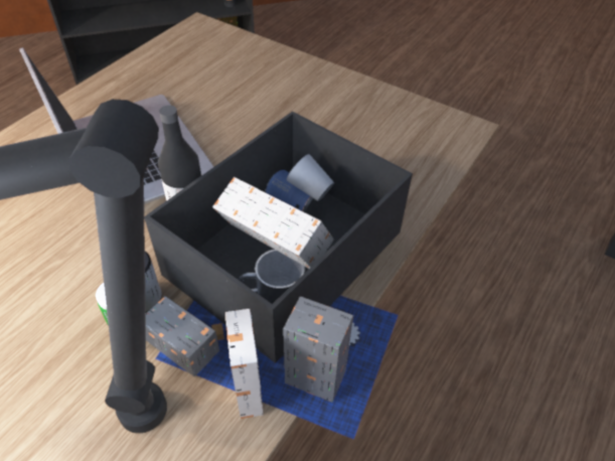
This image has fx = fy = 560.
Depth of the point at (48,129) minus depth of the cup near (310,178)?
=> 294 mm.
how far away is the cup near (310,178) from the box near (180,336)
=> 393 mm.
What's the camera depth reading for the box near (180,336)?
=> 938 mm.
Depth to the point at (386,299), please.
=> 1997 mm.
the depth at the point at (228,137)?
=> 1391 mm.
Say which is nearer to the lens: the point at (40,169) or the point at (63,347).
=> The point at (40,169).
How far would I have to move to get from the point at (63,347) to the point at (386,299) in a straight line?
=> 1229 mm.
